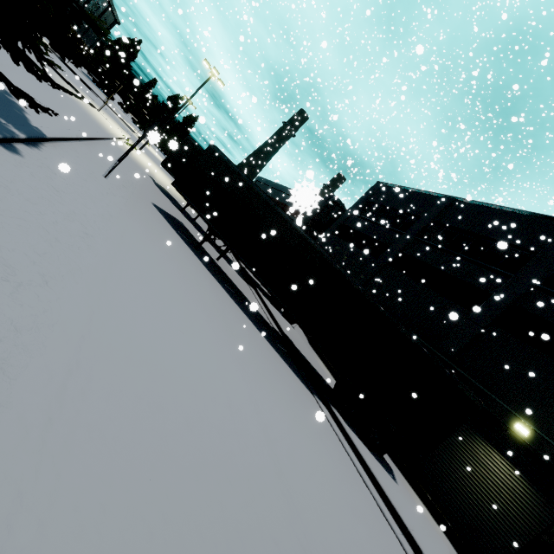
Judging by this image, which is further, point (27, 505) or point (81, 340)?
point (81, 340)

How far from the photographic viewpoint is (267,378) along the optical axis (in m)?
7.85

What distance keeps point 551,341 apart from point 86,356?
57.0 ft

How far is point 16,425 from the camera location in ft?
7.67

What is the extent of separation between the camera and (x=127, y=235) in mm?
7781

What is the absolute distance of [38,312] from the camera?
330 cm

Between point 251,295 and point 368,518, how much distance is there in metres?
11.3

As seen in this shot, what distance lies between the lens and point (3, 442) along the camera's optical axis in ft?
7.14

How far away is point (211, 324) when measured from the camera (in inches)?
302

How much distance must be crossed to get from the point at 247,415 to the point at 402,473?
11.5 m

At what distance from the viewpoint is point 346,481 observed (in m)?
6.81

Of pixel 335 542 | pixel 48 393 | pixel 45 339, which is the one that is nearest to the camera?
pixel 48 393

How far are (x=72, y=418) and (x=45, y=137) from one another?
8381 millimetres

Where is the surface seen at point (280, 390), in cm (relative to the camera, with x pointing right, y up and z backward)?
(11, -329, -800)

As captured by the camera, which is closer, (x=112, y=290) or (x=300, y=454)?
(x=112, y=290)

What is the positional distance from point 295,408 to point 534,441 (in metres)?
10.5

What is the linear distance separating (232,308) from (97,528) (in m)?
8.44

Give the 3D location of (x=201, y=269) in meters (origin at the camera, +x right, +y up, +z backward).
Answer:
(-3.11, 0.30, -11.39)

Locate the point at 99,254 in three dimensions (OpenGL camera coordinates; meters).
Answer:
(-3.61, 0.45, -5.62)

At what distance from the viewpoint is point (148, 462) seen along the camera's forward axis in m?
3.03

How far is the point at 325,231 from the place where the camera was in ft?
93.1

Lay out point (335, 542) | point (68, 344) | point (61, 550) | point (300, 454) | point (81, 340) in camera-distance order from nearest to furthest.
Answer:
point (61, 550) → point (68, 344) → point (81, 340) → point (335, 542) → point (300, 454)

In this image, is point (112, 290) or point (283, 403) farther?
point (283, 403)
